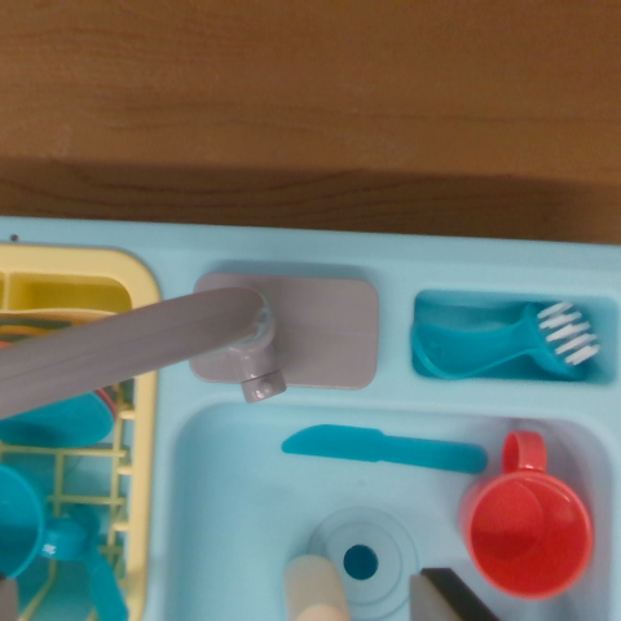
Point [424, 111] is 0 centimeters above the floor.
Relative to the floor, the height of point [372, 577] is 4 centimeters.
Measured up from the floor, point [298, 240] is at 10 centimeters.
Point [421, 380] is 10 centimeters above the floor.
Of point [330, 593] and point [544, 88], point [544, 88] is lower.
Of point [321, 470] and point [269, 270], point [269, 270] is higher.
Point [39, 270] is 11 centimeters above the floor.
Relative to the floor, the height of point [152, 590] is 10 centimeters.
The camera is 47 centimeters above the floor.
